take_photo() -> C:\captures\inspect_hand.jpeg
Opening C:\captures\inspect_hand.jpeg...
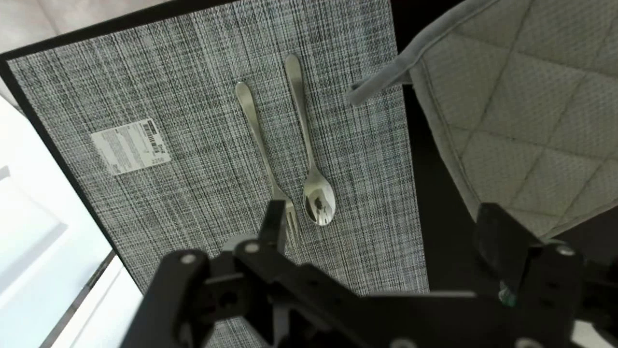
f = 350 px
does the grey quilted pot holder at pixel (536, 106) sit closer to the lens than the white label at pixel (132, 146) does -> Yep
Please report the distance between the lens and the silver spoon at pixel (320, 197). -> I'd estimate 36.3 centimeters.
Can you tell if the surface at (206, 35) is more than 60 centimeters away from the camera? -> Nope
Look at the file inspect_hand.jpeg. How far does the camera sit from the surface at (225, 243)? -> Roughly 39.0 centimeters from the viewpoint.
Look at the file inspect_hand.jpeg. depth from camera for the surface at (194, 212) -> 37.1 centimeters.
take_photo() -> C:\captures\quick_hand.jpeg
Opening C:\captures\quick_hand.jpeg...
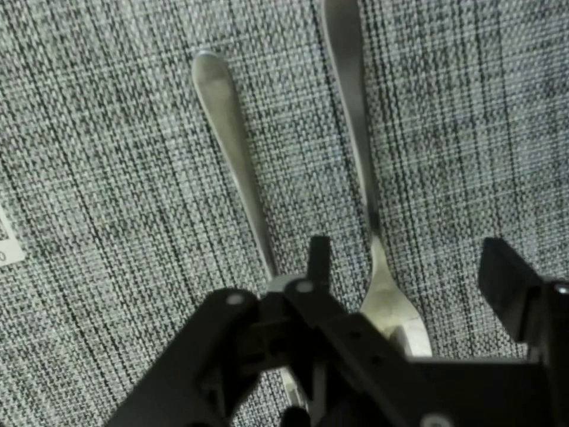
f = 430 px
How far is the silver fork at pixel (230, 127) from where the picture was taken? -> It's about 16.2 centimeters away.
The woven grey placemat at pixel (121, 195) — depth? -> Maybe 17.1 centimeters.
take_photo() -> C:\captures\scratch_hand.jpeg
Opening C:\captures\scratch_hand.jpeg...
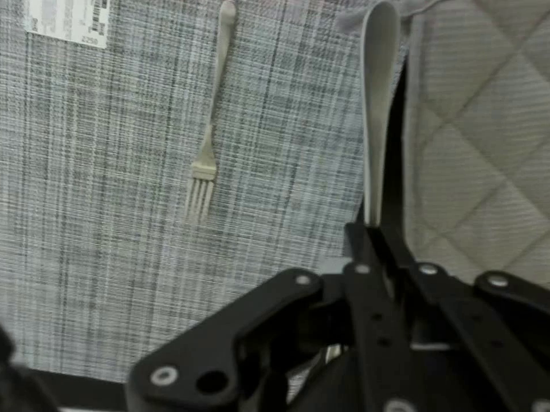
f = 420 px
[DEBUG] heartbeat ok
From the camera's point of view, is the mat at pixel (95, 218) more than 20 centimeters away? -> Yep
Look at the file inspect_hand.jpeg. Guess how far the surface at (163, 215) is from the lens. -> Close to 37.0 centimeters.
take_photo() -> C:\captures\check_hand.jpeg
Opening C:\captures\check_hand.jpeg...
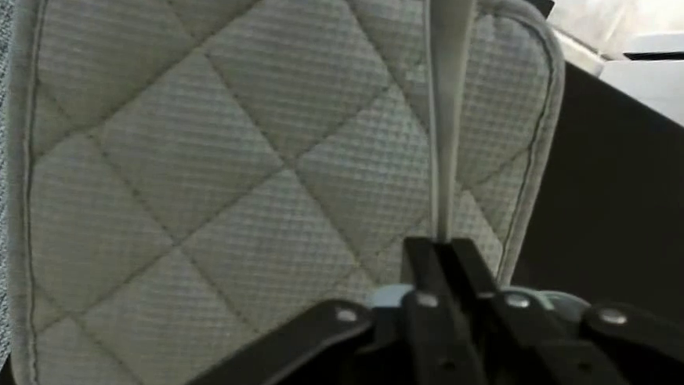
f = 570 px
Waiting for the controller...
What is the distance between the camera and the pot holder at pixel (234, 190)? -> Around 21.6 centimeters.
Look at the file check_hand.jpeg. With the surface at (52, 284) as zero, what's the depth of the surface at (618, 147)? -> The surface at (618, 147) is 15.3 centimeters farther back.
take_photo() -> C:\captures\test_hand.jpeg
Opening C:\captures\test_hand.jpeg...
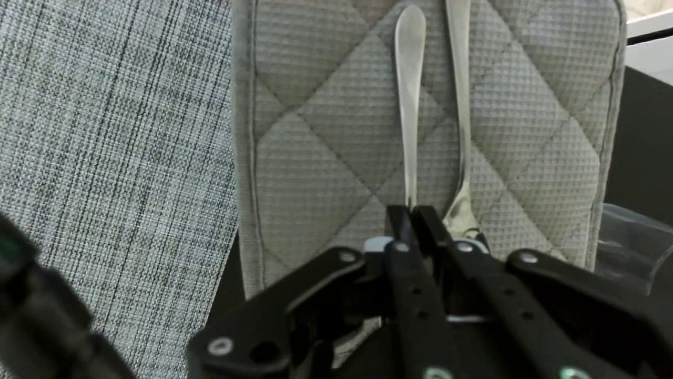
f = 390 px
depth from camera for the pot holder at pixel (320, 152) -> Looks like 17.2 centimeters.
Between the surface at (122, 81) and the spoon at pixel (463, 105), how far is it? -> Just about 21.4 centimeters.
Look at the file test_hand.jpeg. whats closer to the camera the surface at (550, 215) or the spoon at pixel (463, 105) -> The spoon at pixel (463, 105) is the nearer one.
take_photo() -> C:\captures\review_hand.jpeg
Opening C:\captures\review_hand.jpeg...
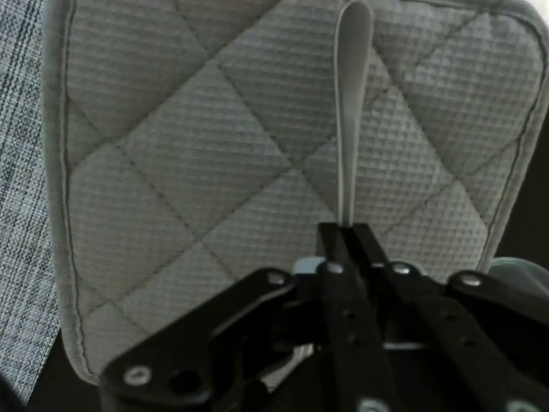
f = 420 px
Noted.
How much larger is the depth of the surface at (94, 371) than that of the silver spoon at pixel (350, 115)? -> That's about 3.4 centimeters.
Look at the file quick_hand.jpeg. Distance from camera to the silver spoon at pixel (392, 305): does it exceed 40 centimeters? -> Nope
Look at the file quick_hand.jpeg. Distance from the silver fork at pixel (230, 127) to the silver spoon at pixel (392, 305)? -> 9.8 centimeters
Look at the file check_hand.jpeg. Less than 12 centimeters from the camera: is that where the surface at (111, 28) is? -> Nope
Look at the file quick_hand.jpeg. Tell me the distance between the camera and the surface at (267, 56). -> Roughly 15.8 centimeters from the viewpoint.
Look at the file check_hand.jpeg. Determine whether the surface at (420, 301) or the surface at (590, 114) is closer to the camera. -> The surface at (420, 301), by the look of it.
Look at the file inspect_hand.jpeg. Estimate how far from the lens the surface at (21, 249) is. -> Estimated at 83.5 centimeters.
